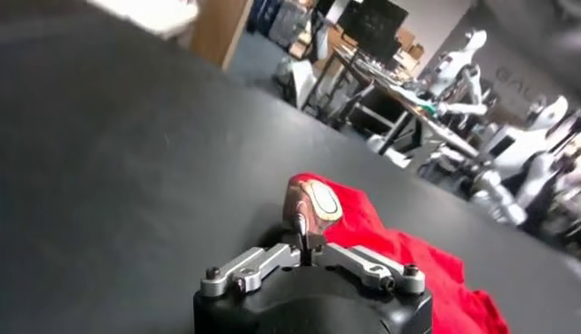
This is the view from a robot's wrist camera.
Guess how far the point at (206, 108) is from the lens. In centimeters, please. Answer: 39.4 cm
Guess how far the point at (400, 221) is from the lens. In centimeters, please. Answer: 43.7 cm
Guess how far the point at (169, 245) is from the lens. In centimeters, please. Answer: 20.3 cm
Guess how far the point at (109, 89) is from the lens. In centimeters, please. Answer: 31.2 cm
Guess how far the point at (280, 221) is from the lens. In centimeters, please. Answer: 29.1 cm
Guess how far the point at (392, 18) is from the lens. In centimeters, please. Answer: 193.6 cm
